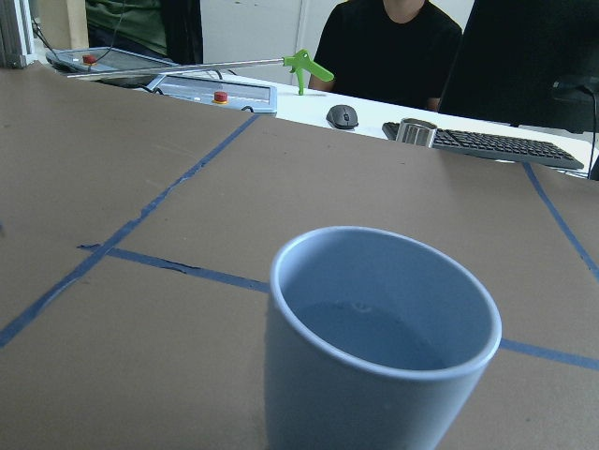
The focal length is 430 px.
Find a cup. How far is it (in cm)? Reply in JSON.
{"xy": [384, 332], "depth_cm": 19.5}
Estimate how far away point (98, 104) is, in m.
0.604
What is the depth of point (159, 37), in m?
1.573
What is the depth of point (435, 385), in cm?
11.9
